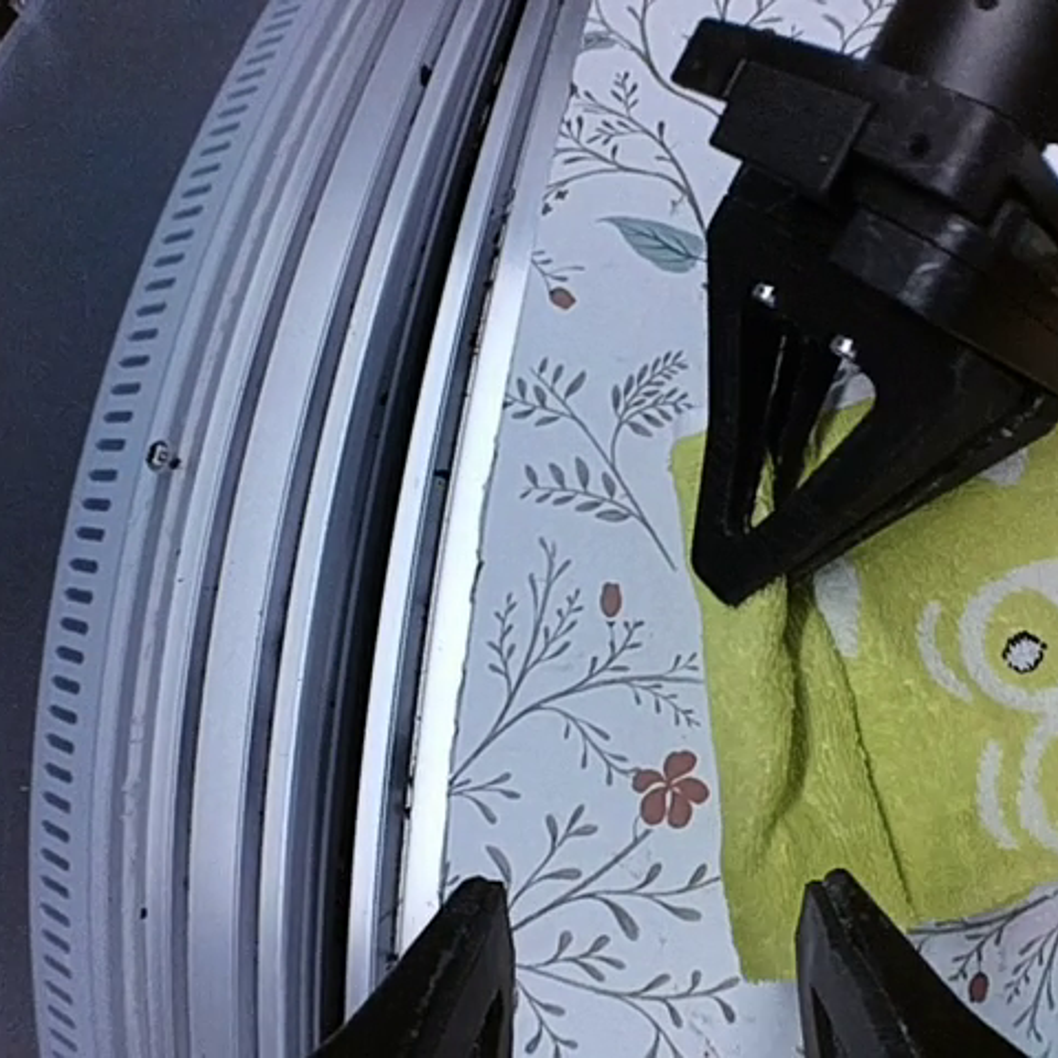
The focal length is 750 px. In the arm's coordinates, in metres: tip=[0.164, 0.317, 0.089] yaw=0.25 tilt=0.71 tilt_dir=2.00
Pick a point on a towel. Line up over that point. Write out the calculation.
Towel: at (977, 717)
Going straight down, the gripper lands at: (706, 823)
Offset right in the image ≈ 0.062 m
Offset up in the image ≈ 0.022 m
Image right, in the arm's axes = (cos(yaw), sin(yaw)) = (cos(0.25), sin(0.25)) = (0.969, 0.247)
Image up, in the arm's axes = (-sin(yaw), cos(yaw)) = (-0.247, 0.969)
Move = offset right · image right + offset up · image up = 0.062 · (0.969, 0.247) + 0.022 · (-0.247, 0.969) = (0.055, 0.037) m
Goal = tip + move = (0.164, 0.317) + (0.055, 0.037) = (0.219, 0.354) m
Length of the move = √(0.055² + 0.037²) = 0.066 m
Lined up before moving (within 0.02 m)? 0.066 ≥ 0.02, so no
